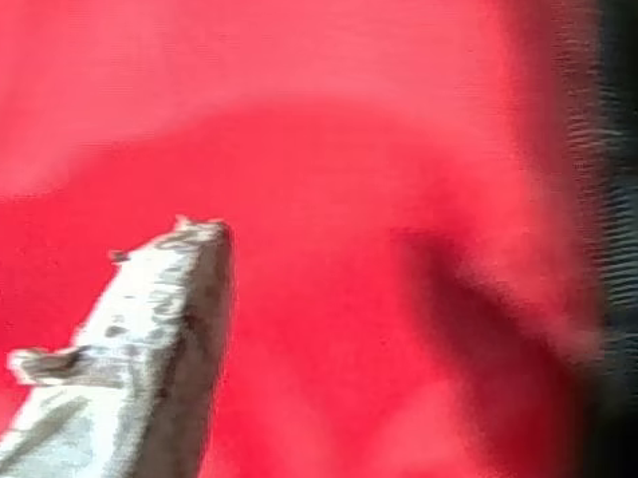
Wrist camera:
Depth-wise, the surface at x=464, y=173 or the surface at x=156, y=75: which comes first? the surface at x=464, y=173
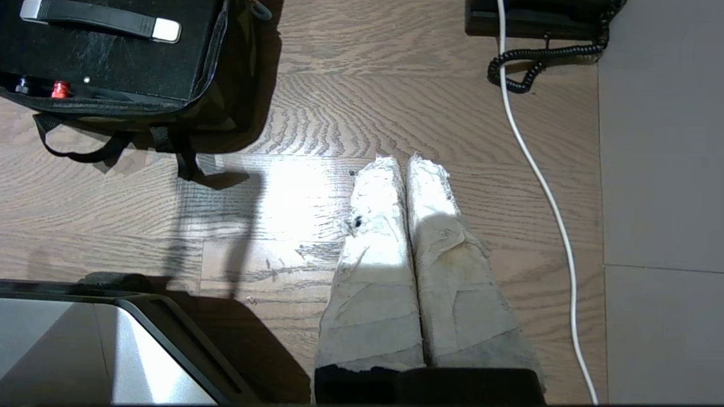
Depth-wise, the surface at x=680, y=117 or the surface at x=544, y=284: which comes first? the surface at x=680, y=117
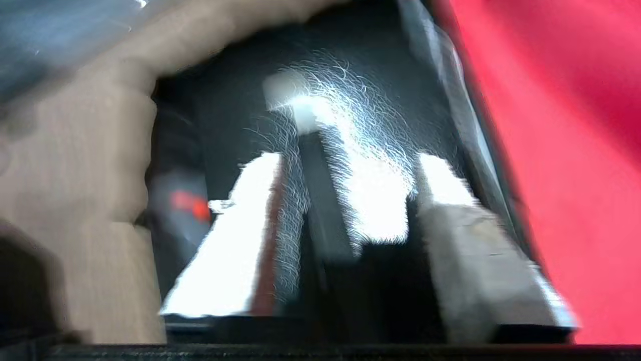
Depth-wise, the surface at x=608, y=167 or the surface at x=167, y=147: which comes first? the surface at x=608, y=167
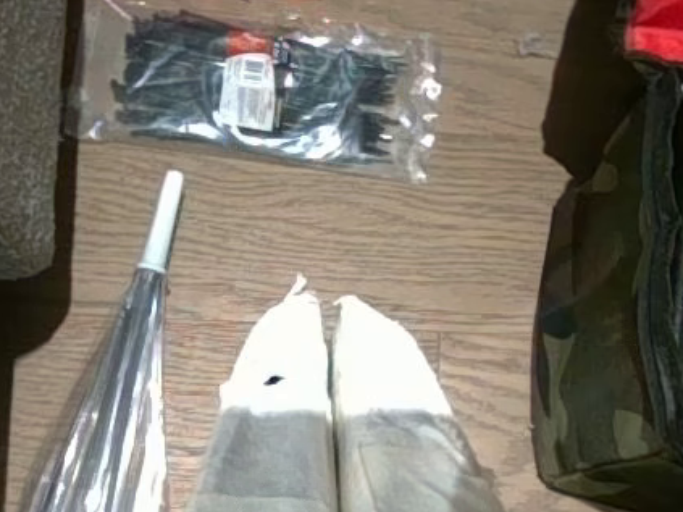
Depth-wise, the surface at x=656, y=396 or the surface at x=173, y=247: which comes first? the surface at x=656, y=396
